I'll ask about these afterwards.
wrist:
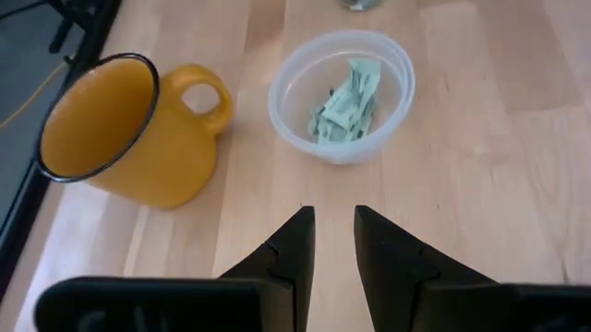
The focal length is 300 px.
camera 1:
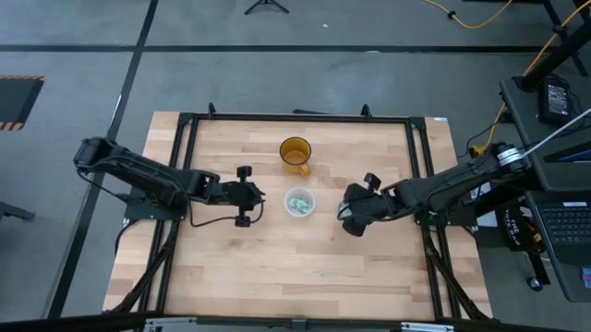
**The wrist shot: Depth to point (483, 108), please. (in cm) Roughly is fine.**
~23 centimeters

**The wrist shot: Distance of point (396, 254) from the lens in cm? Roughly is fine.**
~7 centimeters

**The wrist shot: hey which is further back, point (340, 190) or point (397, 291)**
point (340, 190)

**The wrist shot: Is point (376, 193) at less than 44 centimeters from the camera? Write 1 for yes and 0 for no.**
1

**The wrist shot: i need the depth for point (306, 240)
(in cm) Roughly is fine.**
~8 centimeters

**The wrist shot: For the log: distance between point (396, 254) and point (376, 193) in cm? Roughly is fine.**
~17 centimeters

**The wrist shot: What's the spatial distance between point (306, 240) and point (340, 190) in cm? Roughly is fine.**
~16 centimeters

